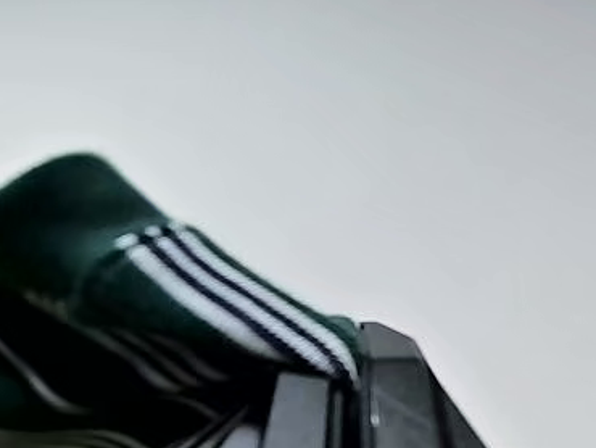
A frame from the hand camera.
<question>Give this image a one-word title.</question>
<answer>Fabric</answer>
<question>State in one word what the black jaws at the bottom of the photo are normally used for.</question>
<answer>Gripping</answer>
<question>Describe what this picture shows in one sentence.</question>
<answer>A dark green piece of fabric with white and dark stripes is beside black gripper fingers against a plain pale background.</answer>
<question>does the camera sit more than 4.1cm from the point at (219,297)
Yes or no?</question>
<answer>yes</answer>
